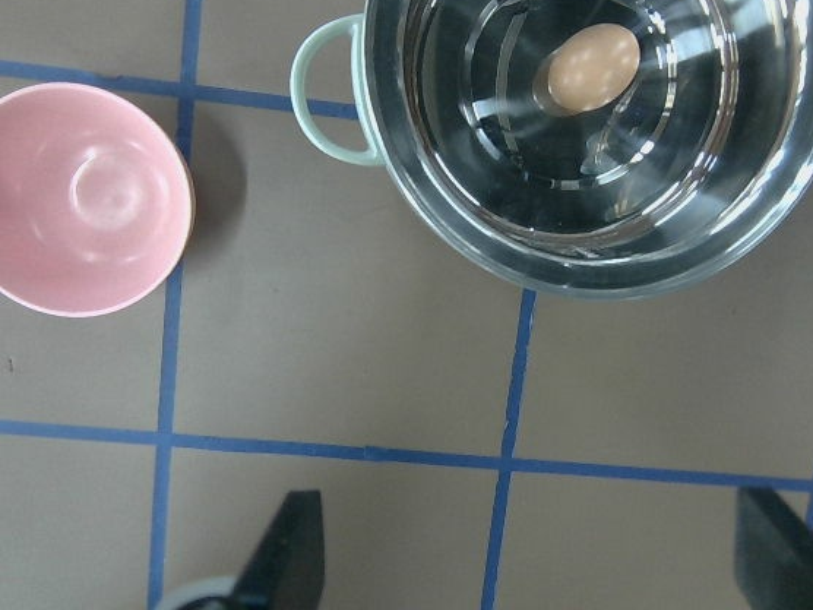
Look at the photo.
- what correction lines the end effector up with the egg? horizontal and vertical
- 5.4 cm to the right, then 14.1 cm up
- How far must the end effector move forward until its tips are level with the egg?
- ~22.8 cm
